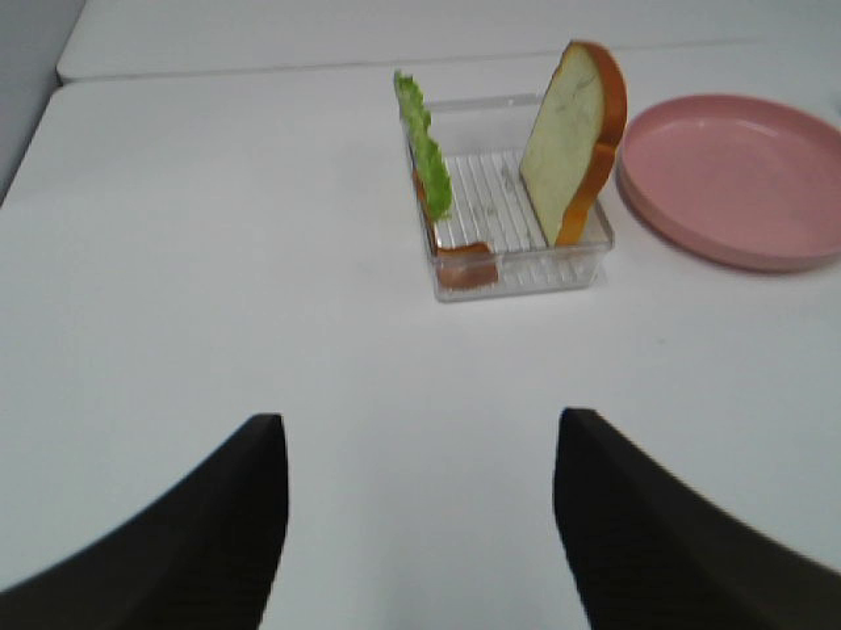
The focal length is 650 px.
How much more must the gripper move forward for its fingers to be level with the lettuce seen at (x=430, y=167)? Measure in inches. 15.7
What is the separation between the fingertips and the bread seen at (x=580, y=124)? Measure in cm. 38.9
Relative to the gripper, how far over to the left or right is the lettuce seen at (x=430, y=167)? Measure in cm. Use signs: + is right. +1.5
